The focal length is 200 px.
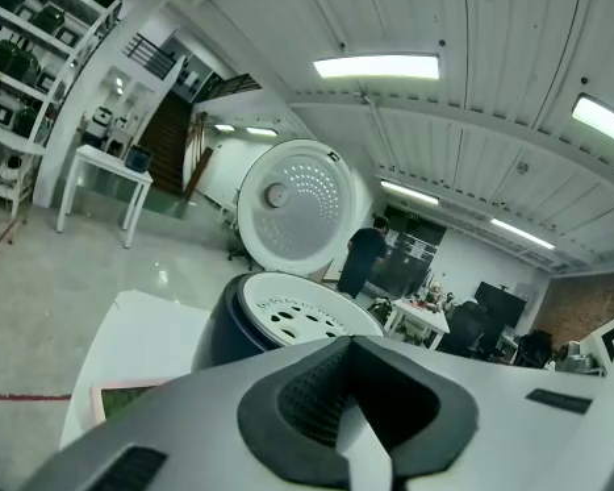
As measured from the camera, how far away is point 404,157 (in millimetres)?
3016

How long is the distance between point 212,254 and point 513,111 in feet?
13.434

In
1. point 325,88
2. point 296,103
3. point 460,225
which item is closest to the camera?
point 325,88

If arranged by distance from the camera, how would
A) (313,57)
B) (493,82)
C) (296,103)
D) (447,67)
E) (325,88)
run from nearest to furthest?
(493,82)
(447,67)
(313,57)
(325,88)
(296,103)

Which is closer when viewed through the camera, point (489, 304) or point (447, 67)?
point (447, 67)

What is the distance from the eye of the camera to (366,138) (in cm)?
311.8

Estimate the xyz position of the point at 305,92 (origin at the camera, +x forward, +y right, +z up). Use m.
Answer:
(2.720, -0.120, 2.418)

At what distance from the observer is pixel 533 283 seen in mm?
2723

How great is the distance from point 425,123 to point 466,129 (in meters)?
0.525

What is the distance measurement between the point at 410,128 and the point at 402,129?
0.138 metres

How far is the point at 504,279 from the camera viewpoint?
3.124 meters

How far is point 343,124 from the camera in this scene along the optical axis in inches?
119.93

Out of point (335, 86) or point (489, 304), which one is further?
point (489, 304)

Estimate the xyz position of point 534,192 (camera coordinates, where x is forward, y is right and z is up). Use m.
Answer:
(1.556, 3.034, 0.721)

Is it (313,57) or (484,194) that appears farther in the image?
(484,194)

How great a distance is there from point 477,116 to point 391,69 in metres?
1.127

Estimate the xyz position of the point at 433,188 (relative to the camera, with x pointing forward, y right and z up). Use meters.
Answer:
(3.263, 2.419, 1.118)

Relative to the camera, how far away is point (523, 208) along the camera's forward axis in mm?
1987

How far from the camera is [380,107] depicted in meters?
1.998

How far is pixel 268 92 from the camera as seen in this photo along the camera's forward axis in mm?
2789

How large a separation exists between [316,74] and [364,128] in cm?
113.9

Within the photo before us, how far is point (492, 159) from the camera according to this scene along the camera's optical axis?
169.6 centimetres

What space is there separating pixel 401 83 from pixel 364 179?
2.430 meters
